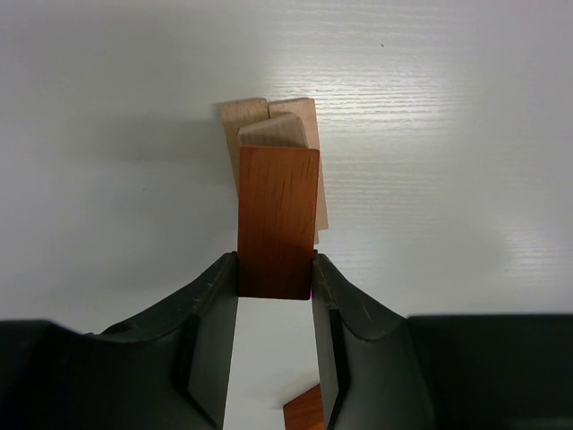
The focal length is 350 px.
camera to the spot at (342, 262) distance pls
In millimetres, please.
about 233 millimetres
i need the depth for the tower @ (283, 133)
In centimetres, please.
about 15.7 centimetres
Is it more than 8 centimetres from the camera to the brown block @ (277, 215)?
yes
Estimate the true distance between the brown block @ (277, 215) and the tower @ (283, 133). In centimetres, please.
about 4.5 centimetres
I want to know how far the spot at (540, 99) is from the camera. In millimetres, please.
about 210 millimetres
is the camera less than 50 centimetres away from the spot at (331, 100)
yes
